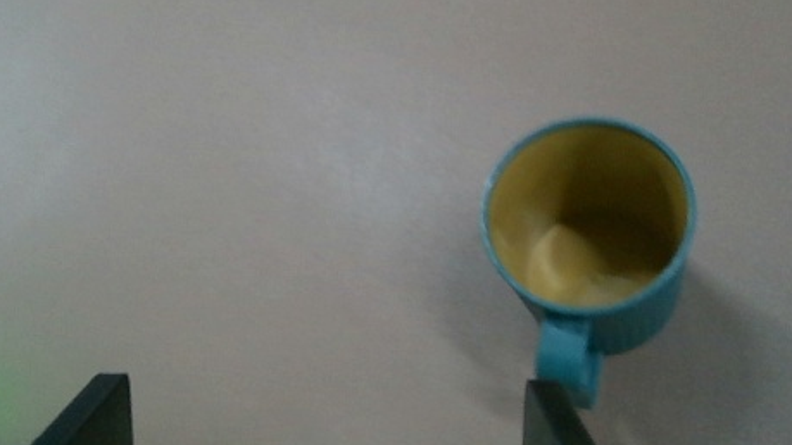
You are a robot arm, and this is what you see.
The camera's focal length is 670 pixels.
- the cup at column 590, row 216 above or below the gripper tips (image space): above
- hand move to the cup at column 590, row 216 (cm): 12.6 right, 1.7 up, 19.2 forward
